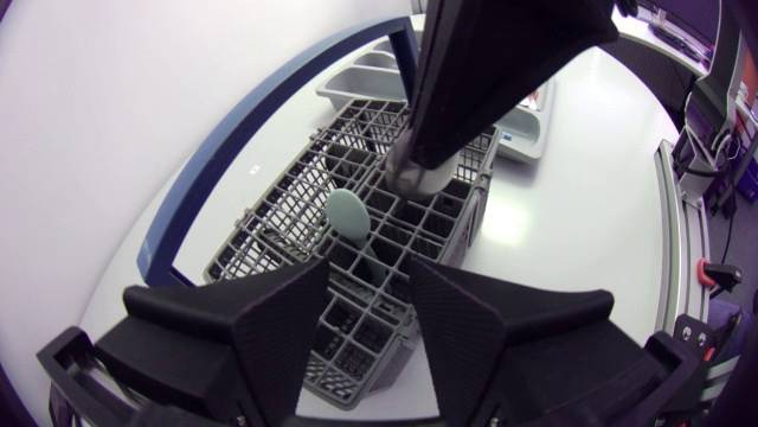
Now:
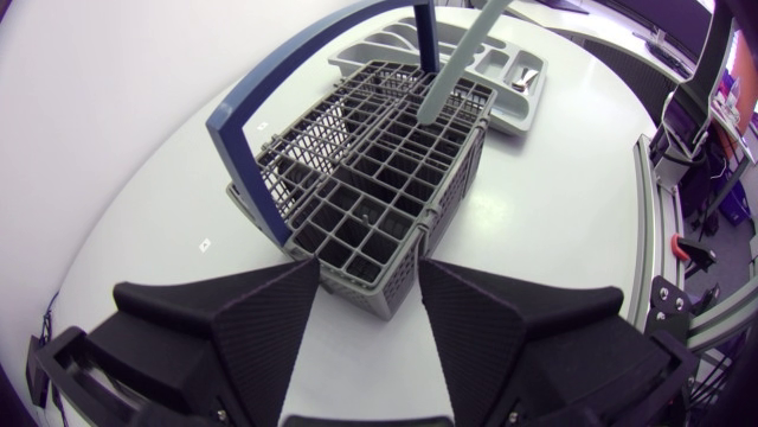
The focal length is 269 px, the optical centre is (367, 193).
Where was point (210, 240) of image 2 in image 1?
hidden
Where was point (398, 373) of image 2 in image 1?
out of view
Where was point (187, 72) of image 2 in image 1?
[177, 114]
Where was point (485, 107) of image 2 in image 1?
[485, 159]
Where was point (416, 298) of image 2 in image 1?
[418, 365]
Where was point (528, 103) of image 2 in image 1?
[539, 122]
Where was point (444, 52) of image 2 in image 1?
hidden
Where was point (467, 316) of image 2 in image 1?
on the gripper
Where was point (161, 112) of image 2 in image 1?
[156, 157]
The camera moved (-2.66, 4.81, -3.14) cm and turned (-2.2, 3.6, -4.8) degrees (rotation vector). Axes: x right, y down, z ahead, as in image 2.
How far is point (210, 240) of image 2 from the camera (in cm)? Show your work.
Same point in image 1: hidden, so can't triangulate
Estimated depth ≈ 31.6 cm
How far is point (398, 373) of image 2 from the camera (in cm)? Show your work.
Same point in image 1: out of view, so can't triangulate
Estimated depth ≈ 20.1 cm
